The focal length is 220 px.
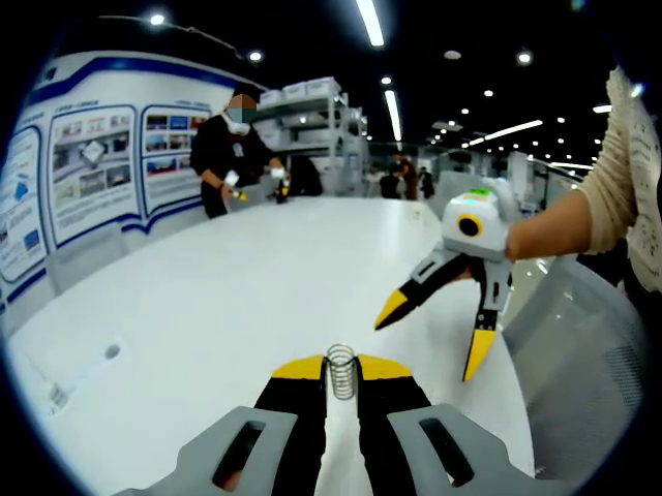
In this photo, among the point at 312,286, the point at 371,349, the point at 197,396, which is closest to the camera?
the point at 197,396

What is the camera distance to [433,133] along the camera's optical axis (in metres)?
5.146

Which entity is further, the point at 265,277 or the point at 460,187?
the point at 460,187

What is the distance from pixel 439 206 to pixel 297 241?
990mm

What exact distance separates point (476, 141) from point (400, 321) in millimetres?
6772

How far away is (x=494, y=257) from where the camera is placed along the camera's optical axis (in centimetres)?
18.3

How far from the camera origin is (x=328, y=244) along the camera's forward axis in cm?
66.4

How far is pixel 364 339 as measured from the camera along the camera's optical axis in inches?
11.51

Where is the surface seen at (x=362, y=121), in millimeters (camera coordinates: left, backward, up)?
(-446, -3041, 2100)

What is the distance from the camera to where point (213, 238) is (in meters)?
0.751

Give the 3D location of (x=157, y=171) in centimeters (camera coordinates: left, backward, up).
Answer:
(169.3, -148.8, 78.6)

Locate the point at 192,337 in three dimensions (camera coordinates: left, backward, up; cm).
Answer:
(22.3, -27.6, -13.3)

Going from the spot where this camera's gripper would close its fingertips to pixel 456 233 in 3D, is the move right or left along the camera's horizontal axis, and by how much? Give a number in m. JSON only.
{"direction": "right", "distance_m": 0.123}

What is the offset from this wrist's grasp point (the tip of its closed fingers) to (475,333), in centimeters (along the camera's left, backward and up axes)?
(-12.3, -4.3, -1.4)

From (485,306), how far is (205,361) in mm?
341

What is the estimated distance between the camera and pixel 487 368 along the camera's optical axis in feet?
0.686

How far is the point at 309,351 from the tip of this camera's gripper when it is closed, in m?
0.176

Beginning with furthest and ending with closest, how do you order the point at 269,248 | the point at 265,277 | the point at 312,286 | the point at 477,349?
1. the point at 269,248
2. the point at 265,277
3. the point at 312,286
4. the point at 477,349

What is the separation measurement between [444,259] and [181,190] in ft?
8.045

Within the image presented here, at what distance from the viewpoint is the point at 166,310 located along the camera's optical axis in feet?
1.074

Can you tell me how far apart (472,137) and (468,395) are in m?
6.858

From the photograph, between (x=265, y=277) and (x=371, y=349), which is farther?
(x=265, y=277)

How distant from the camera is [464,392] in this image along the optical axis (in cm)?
18.6

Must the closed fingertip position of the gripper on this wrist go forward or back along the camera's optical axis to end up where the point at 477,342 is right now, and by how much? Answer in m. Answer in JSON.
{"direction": "forward", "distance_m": 0.036}

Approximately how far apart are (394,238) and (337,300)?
1.322 feet

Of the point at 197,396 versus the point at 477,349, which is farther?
the point at 197,396

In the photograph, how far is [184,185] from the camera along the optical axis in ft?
6.103
